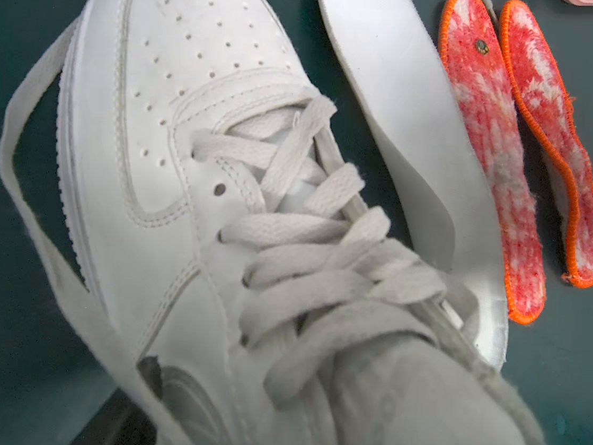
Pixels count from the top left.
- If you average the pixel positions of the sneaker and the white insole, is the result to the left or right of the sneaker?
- Right
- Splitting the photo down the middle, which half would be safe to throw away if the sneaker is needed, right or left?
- Right
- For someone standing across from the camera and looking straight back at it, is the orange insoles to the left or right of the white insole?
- Left
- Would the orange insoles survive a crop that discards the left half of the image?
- Yes
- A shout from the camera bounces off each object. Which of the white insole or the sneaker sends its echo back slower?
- The white insole
